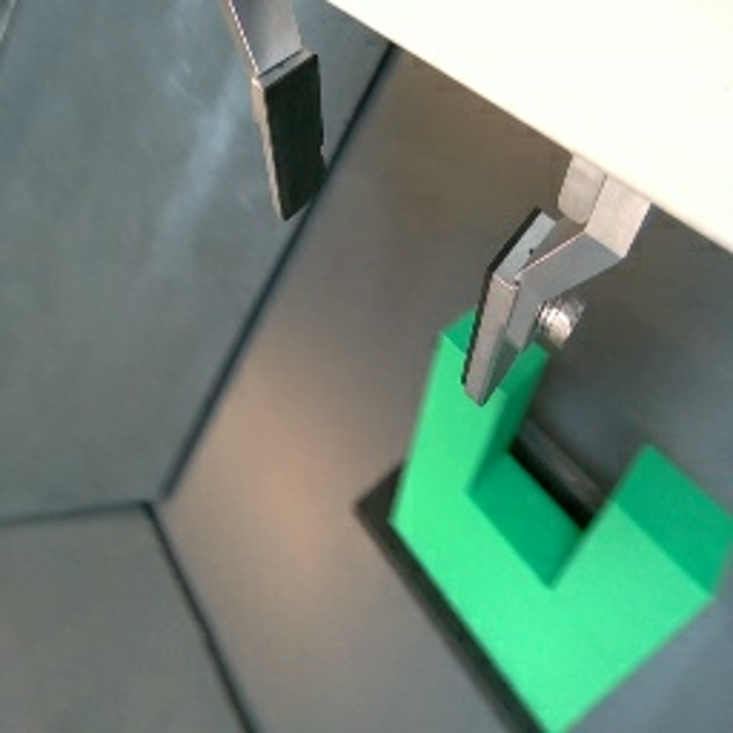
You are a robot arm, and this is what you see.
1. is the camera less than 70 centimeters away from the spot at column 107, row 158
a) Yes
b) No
a) Yes
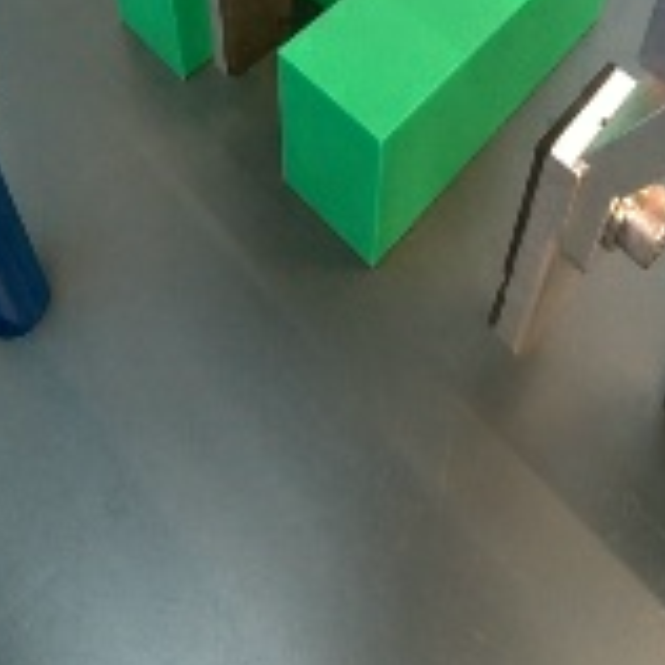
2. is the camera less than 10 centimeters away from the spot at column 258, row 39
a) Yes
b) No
b) No
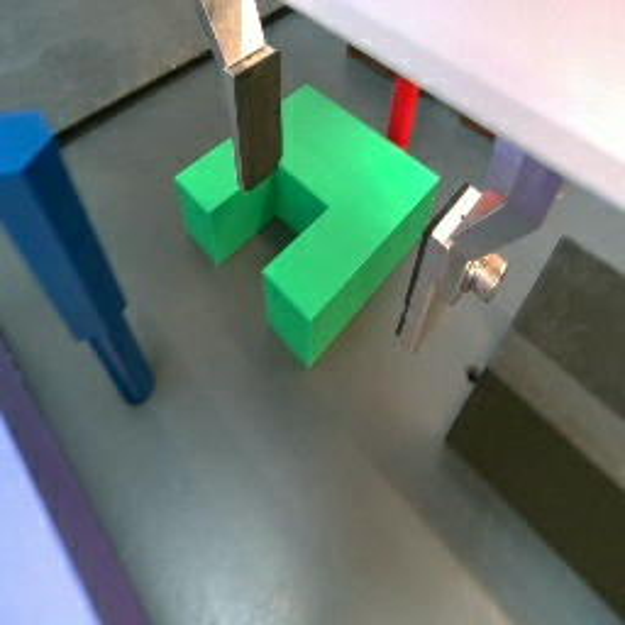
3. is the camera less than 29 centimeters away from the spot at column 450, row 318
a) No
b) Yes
b) Yes
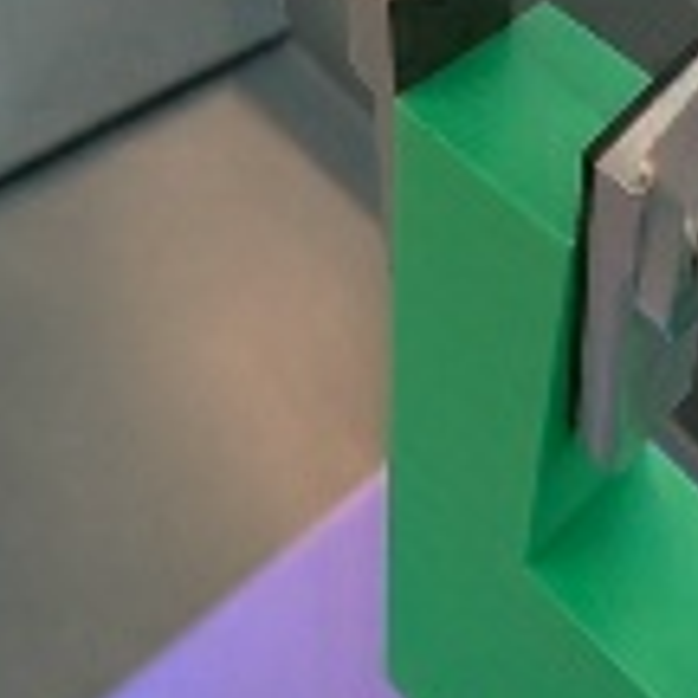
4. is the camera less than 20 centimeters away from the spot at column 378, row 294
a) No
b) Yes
a) No
